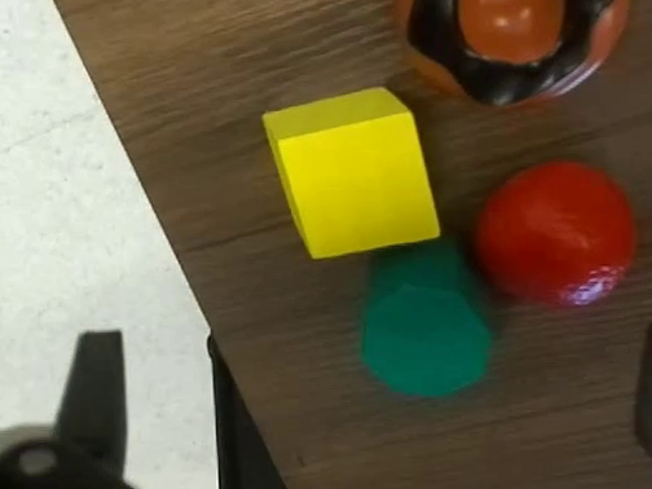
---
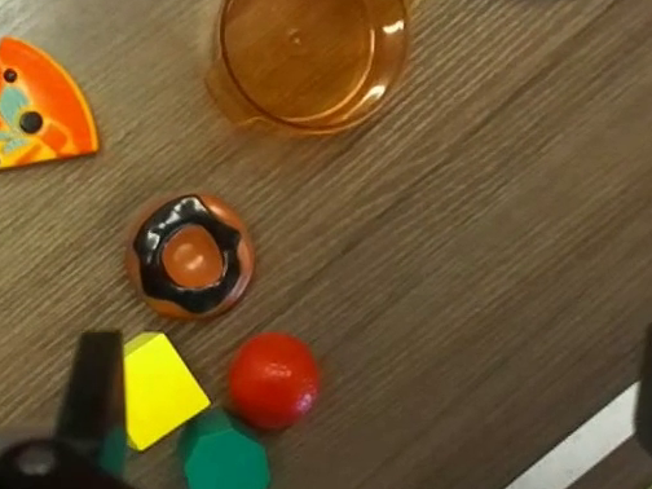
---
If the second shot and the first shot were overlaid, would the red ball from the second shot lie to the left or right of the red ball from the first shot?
Left
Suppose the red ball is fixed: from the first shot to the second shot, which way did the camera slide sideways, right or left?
Right
